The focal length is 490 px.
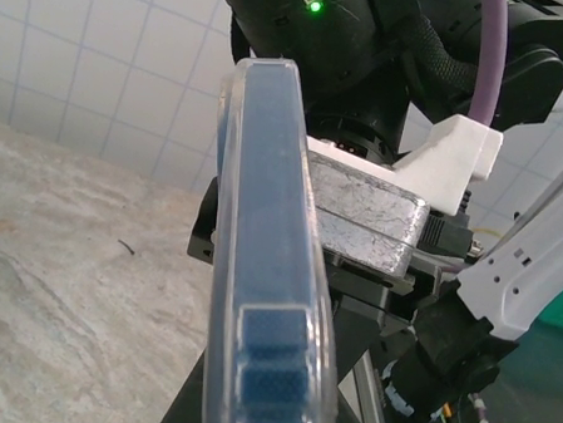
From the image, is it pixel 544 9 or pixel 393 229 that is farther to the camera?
pixel 544 9

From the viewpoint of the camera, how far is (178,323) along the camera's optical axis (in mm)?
493

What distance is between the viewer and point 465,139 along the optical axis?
0.474ft

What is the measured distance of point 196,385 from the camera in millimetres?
72

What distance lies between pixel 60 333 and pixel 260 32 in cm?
34.5

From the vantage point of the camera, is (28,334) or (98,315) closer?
(28,334)

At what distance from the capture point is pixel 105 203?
1.902ft

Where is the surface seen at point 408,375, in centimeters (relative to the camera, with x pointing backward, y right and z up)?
(-51.8, 12.9, -16.8)

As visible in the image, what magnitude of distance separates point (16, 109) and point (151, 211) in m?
0.265

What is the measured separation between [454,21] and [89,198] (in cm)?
46.5

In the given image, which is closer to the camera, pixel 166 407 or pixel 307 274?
pixel 307 274

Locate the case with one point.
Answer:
[230, 267]

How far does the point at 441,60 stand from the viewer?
8.86 inches

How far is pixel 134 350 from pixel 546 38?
1.295ft

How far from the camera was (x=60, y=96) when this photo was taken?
0.663 m

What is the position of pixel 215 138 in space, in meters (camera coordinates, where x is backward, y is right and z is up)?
(-0.716, -0.098, 0.107)

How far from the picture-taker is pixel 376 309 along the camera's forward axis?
0.186 metres

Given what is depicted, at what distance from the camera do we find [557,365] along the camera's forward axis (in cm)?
74.5
